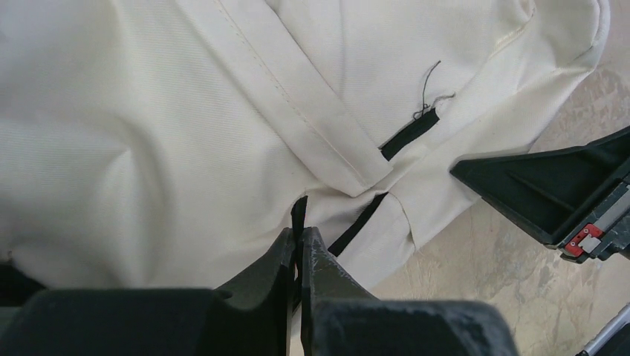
Operator: Which of point 425,18 or point 6,168 is the shorter distance from the camera?
Robot: point 6,168
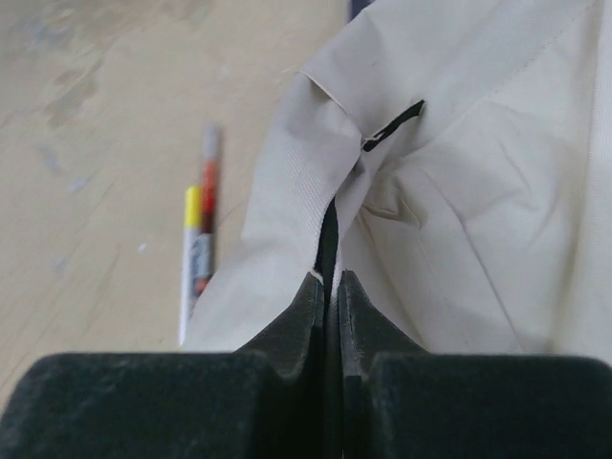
Operator: Which of point 517,327 or point 57,183 is the shorter distance from the camera?
Robot: point 517,327
